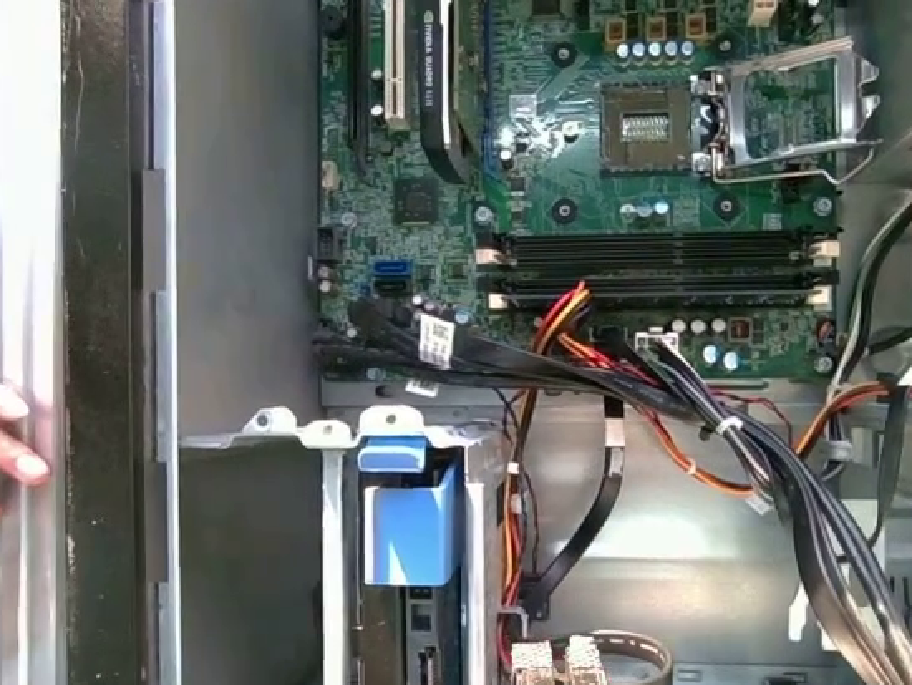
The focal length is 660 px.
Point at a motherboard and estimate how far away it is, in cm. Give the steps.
Location: (652, 161)
Endpoints: (320, 188), (834, 188)
Size in the image = 834 − 320 = 514 px
True size ≈ 24.1 cm
Distance = focal length × true size / size in the image = 660 × 24.1 / 514 = 30.9 cm
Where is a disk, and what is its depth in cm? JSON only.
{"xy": [413, 528], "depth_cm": 17.7}
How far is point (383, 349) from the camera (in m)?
0.263
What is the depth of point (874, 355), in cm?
30.5
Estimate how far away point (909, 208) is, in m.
0.287
